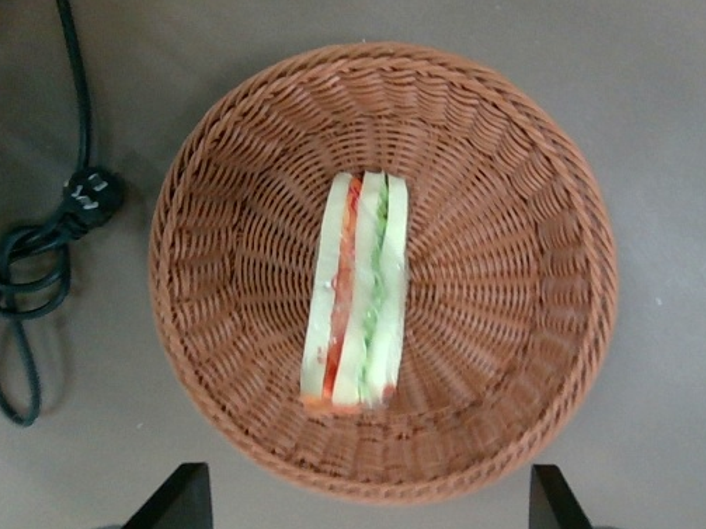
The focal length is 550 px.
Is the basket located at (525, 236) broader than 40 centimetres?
No.
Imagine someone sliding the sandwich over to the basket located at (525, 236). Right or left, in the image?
Right.
